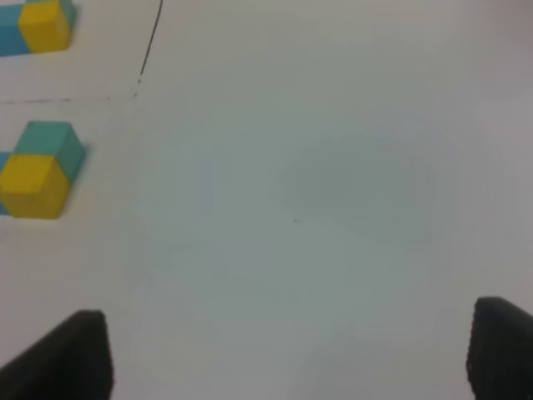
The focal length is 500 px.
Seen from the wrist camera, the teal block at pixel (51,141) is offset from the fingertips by 16 cm left.
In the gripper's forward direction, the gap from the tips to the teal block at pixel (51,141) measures 26 cm.
